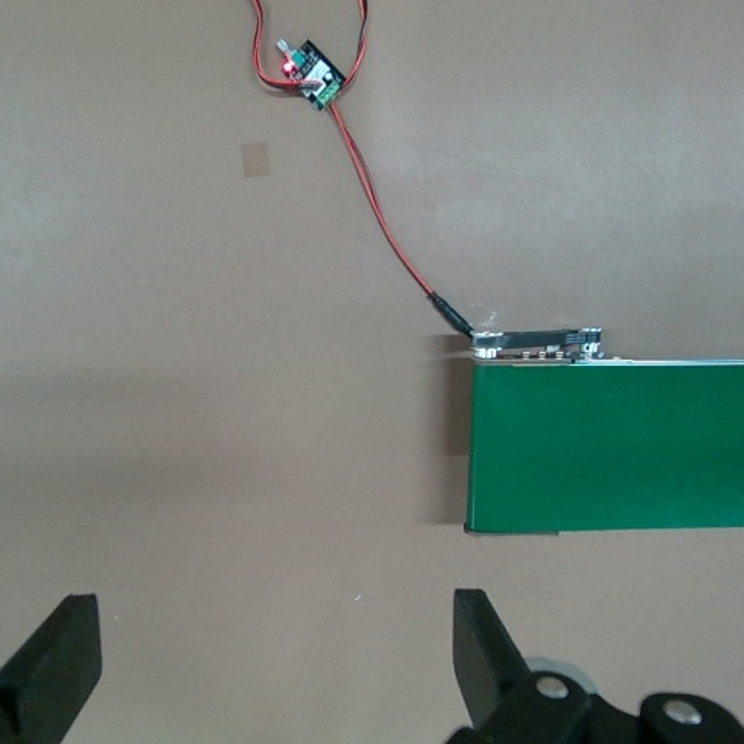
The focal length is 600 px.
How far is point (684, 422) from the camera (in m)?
0.51
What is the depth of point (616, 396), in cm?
50.7
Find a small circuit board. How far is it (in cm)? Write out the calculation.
Pixel: (307, 65)
Edges: (279, 41), (335, 97)
Size in the image = √((335 - 279)² + (97 - 41)²) = 79 px
Real size ≈ 6.8 cm
Distance = focal length · real size / size in the image = 600 · 6.8 / 79 = 51.6 cm
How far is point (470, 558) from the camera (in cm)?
60.7
